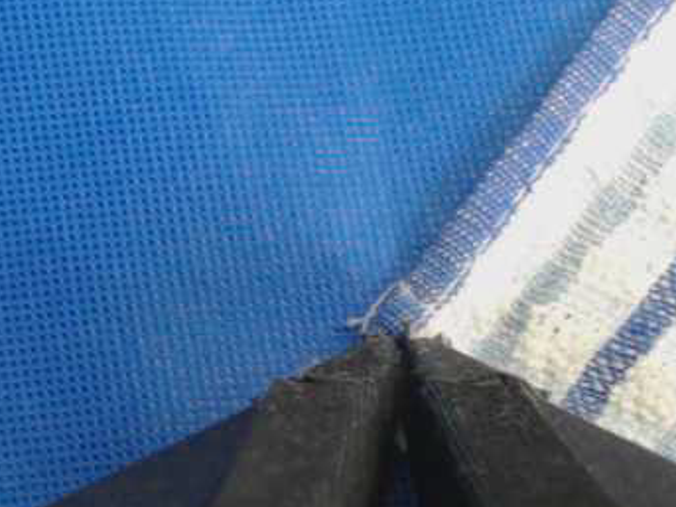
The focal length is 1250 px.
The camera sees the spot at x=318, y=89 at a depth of 0.164 m.
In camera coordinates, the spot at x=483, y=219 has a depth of 0.172 m.
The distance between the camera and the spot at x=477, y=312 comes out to 0.170 m.
